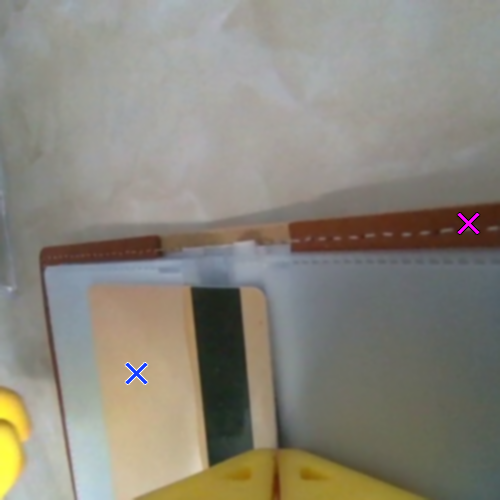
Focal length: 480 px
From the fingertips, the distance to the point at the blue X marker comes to four centimetres.
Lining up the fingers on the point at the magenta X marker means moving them three centimetres right and five centimetres up.
